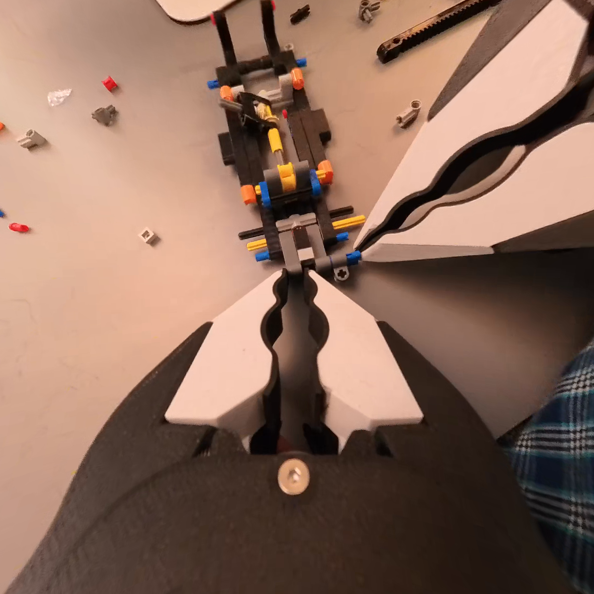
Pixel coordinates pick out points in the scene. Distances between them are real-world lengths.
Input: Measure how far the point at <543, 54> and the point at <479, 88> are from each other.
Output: 16 mm
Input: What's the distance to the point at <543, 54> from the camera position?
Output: 78 mm
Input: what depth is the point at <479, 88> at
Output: 90 mm
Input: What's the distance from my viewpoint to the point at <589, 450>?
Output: 88 mm
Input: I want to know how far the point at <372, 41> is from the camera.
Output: 189 mm
